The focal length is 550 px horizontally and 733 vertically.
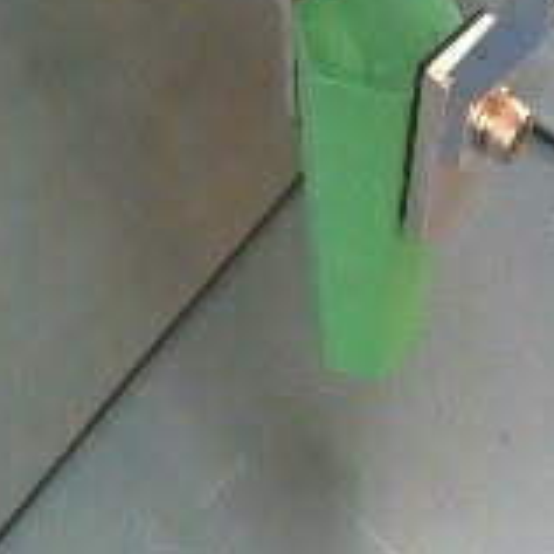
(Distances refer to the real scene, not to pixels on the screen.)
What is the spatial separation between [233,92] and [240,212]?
0.054 m

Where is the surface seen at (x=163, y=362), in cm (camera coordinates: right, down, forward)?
(-6.3, 3.6, 31.8)

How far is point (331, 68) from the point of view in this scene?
126 millimetres

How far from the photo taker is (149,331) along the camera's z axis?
0.313 m

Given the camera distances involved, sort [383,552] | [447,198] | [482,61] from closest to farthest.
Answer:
[482,61]
[447,198]
[383,552]

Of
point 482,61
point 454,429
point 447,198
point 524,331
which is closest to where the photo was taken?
point 482,61

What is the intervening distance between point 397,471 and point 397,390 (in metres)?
0.035

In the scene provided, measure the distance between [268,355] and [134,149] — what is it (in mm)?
112

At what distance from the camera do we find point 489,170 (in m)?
0.372

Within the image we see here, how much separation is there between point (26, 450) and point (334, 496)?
15.2 centimetres

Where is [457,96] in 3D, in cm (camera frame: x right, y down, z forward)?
(3.8, -2.8, 11.1)

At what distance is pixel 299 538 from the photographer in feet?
0.899

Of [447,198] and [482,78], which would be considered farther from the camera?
[447,198]

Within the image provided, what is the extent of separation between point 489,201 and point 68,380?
0.886 ft

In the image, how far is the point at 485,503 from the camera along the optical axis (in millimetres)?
276

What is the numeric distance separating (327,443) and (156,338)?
10.5 centimetres

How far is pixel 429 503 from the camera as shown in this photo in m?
0.278

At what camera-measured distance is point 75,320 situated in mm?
291

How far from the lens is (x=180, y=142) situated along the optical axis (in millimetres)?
318

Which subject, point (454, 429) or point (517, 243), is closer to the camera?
point (454, 429)

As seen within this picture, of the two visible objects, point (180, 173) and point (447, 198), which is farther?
point (180, 173)

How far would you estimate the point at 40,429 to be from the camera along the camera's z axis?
0.932ft

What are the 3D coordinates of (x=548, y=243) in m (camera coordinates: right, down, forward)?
(0.179, -0.016, 0.344)
